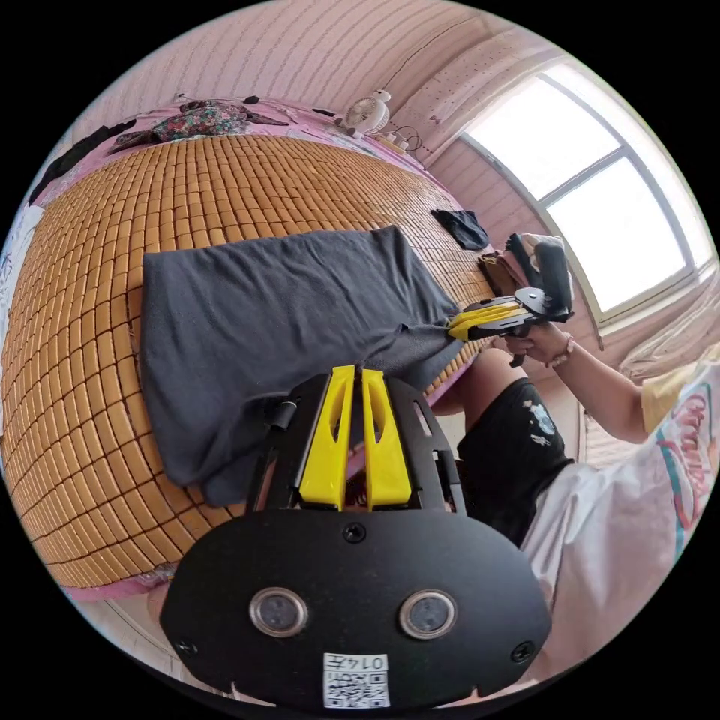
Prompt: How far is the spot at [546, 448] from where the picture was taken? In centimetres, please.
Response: 26.5 centimetres.

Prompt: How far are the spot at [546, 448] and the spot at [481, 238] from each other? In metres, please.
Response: 0.747 metres.

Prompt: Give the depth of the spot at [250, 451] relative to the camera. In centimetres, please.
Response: 15.9 centimetres.

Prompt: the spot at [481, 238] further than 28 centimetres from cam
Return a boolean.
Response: True

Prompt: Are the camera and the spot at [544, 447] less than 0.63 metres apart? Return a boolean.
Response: True

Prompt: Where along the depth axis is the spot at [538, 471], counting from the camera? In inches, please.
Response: 9.8 inches.

